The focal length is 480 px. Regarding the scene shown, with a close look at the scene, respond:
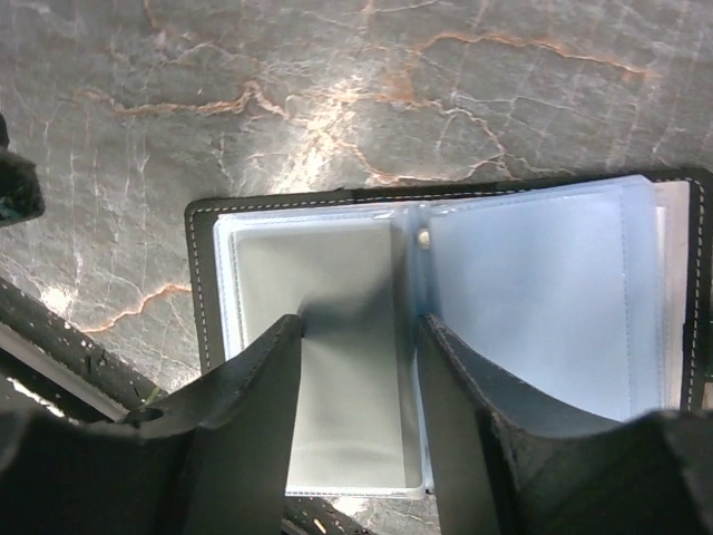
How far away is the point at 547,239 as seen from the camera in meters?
0.14

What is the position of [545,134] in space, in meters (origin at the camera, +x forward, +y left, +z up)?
(0.136, -0.054, 0.038)

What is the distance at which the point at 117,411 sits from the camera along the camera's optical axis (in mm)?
200

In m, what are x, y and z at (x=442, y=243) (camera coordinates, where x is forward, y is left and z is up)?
(0.142, -0.026, 0.007)

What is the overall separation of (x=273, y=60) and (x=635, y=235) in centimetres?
11.7

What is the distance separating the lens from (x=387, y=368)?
0.15 metres

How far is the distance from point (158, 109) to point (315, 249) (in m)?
0.07

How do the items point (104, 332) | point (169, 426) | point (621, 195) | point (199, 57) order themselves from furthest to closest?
point (104, 332) > point (199, 57) > point (621, 195) > point (169, 426)

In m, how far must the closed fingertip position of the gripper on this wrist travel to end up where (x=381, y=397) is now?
0.02

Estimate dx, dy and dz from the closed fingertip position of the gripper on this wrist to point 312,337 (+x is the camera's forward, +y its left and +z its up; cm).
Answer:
(0.3, 1.5, -0.4)

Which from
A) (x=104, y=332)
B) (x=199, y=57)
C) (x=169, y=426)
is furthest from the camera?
(x=104, y=332)

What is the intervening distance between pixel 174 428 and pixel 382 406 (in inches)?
3.76

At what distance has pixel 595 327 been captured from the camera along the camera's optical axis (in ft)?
0.45

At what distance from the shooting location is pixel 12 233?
0.18m

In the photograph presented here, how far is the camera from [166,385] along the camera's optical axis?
0.18 meters

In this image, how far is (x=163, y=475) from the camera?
0.05 metres

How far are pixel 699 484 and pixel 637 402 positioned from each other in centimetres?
12.5

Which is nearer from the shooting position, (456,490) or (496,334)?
(456,490)

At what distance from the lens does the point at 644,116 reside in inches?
5.13

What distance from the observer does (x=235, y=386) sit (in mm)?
89

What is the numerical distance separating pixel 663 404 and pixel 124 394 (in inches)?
7.66

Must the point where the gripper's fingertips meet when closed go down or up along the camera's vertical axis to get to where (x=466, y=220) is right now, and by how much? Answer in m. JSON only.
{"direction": "up", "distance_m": 0.032}

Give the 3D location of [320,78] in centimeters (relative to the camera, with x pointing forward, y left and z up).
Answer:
(14.6, 1.1, 5.7)

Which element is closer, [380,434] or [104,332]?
[380,434]

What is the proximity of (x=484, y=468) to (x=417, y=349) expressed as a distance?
0.248 feet

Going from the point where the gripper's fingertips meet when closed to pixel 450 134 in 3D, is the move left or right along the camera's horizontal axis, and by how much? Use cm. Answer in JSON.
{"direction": "right", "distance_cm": 2.7}

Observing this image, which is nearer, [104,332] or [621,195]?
[621,195]
